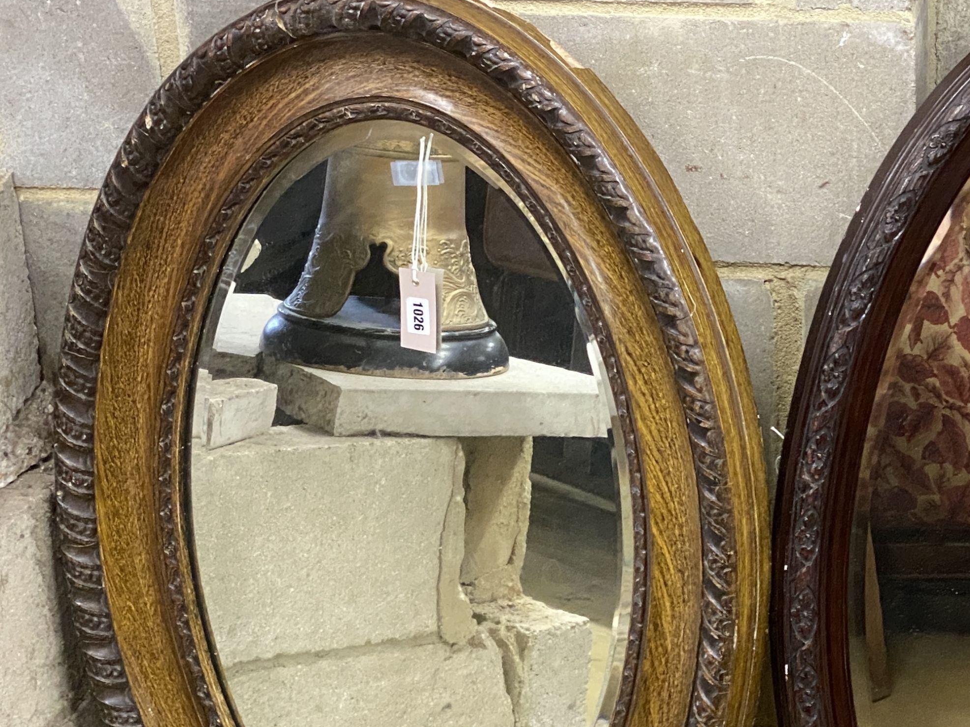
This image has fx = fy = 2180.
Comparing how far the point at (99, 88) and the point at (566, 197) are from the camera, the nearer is the point at (566, 197).
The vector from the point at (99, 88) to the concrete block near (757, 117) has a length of 0.61 m.
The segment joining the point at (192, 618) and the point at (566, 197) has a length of 0.53 m.
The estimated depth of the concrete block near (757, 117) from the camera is 1.80 m.
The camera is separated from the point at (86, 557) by 1.90 m.
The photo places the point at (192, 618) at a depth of 1.91 m.
